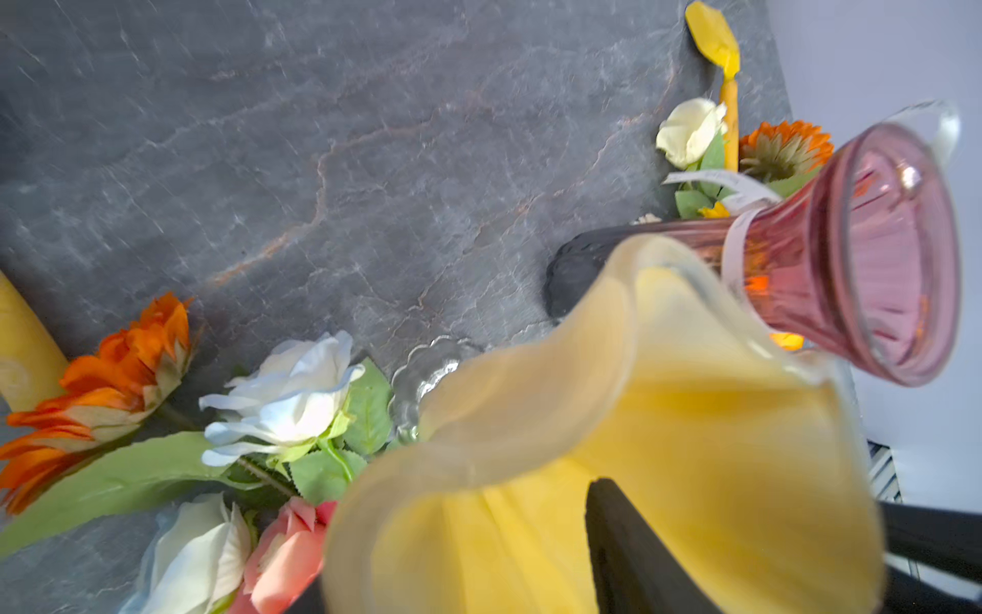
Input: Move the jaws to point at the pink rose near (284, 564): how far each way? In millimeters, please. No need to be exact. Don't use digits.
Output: Left one hundred thirteen millimetres, then down one hundred thirteen millimetres.
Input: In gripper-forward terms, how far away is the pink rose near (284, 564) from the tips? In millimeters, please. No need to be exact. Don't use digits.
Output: Forty-four millimetres.
